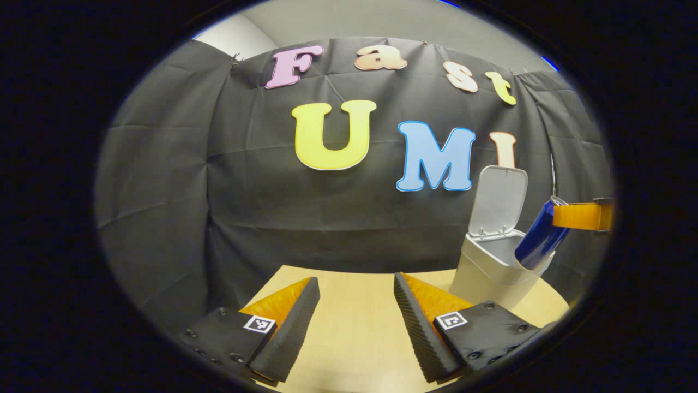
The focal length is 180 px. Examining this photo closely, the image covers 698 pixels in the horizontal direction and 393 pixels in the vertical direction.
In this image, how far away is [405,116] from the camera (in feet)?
1.702

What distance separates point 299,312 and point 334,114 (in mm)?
617

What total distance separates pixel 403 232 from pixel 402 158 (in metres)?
0.297

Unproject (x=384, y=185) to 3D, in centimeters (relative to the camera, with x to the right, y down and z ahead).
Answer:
(11.2, -5.3, 57.1)

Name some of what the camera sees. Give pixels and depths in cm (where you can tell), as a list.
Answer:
- open bin [493, 270]
- pale grey wall [349, 22]
- light wooden tabletop [354, 327]: 36.4 cm

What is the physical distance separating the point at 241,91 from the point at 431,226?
101.2 centimetres

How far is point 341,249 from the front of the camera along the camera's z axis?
617 millimetres

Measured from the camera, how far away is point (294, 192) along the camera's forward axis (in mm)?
586

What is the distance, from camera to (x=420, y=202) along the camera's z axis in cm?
57.8

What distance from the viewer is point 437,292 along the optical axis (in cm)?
9.0

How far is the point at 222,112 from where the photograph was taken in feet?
1.700

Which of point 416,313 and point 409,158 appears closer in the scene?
point 416,313

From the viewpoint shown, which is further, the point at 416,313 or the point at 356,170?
the point at 356,170

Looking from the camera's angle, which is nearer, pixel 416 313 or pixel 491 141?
pixel 416 313

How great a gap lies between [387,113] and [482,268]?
0.588 metres

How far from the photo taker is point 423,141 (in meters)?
0.525

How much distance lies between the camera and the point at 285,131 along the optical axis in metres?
0.549

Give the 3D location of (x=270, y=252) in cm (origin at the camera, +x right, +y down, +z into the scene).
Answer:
(-32.4, 24.4, 62.9)
